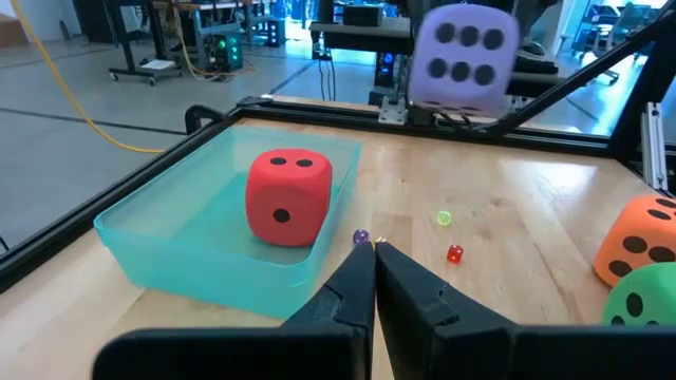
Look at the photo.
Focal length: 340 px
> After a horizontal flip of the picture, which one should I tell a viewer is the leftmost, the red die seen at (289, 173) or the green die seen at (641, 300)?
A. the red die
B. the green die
B
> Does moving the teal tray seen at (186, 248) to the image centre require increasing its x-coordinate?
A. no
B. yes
B
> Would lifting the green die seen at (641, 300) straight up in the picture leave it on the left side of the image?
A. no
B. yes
A
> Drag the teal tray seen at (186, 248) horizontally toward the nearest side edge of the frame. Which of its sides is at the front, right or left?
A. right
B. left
B
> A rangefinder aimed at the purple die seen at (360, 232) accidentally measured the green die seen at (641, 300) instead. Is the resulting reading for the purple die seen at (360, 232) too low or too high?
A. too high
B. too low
B
